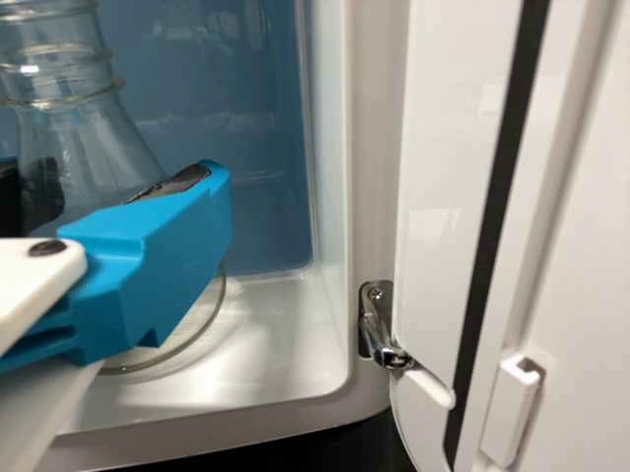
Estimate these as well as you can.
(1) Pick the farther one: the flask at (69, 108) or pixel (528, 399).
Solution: Looks like the flask at (69, 108).
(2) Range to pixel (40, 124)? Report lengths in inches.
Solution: Its depth is about 5.8 in.
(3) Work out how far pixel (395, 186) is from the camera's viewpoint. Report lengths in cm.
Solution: That's 12.4 cm.
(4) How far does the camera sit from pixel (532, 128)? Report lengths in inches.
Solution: 3.2 in from the camera.
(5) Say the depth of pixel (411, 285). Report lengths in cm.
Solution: Its depth is about 12.7 cm.
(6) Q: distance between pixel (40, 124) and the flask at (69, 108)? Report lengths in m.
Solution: approx 0.011 m
